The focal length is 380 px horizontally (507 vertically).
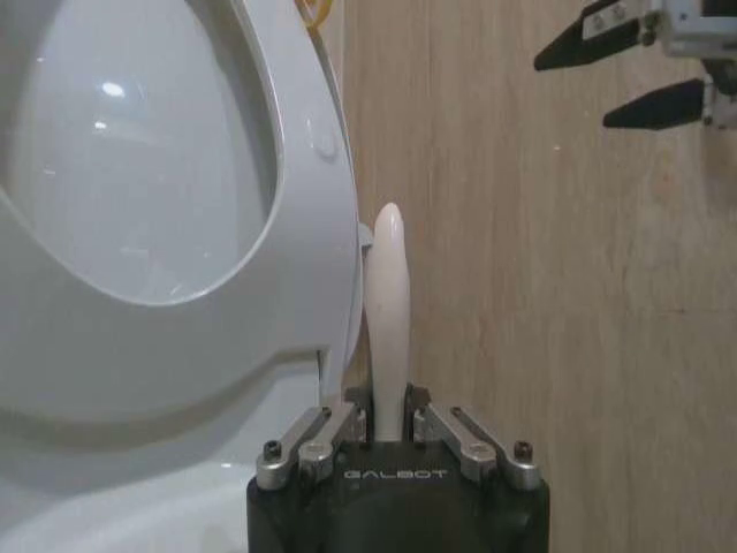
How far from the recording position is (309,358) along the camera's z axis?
374mm

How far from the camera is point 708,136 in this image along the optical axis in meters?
0.400

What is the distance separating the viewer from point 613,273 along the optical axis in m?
0.457

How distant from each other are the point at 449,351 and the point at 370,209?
11.57 inches

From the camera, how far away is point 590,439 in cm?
46.2

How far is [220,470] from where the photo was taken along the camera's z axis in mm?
325

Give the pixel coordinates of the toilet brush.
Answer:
(387, 311)

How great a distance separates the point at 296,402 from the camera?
14.46 inches

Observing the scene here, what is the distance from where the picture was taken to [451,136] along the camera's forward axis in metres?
0.649

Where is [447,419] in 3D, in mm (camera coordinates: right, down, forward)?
(31, 41, 148)

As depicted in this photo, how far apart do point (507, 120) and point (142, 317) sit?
530 mm

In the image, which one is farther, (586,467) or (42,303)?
(586,467)

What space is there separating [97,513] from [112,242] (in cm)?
15.2

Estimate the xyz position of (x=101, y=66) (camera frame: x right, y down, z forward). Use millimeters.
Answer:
(-226, -137, 316)

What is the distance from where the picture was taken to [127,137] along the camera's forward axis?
31.9cm

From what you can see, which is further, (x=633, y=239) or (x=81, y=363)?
(x=633, y=239)

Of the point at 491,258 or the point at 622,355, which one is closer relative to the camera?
the point at 622,355

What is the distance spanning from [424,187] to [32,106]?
542mm
